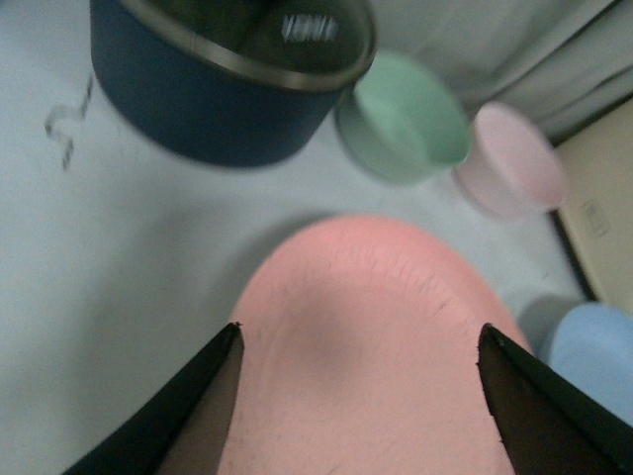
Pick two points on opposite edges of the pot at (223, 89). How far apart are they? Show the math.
Physical size ≈ 15.2 cm
Edges: (99, 84), (353, 84)
Size in pixels = 353 - 99 = 254 px
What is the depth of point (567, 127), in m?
0.441
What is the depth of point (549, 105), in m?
0.416
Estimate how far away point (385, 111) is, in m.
0.366
